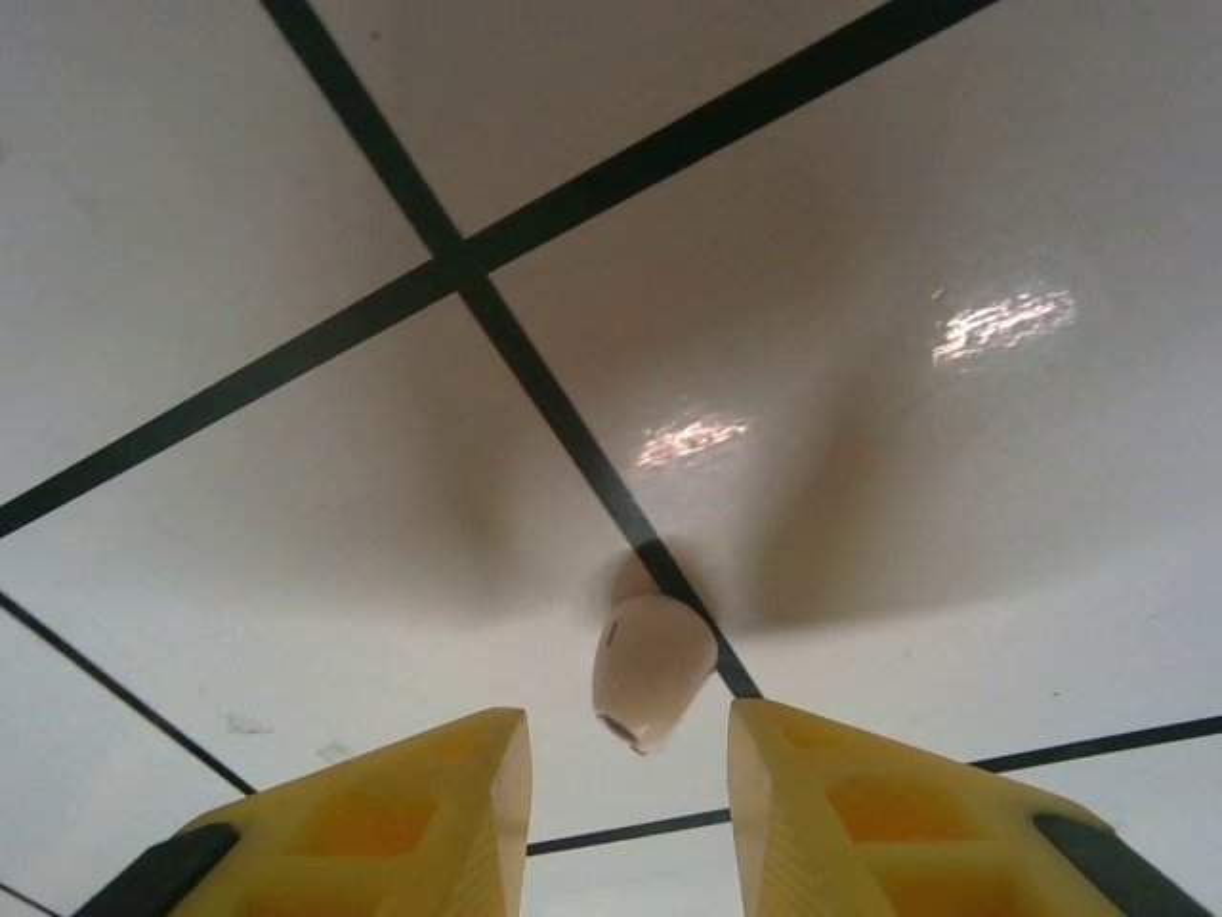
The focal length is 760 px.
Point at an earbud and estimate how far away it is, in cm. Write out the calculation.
Position in the image: (655, 658)
Edges: (605, 726), (684, 607)
Size in the image = √((684 - 605)² + (726 - 607)²) = 143 px
True size ≈ 1.8 cm
Depth = focal length · true size / size in the image = 760 · 1.8 / 143 = 9.6 cm
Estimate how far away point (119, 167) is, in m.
0.075
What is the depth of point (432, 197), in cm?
7.3
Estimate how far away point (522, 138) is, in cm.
6.9
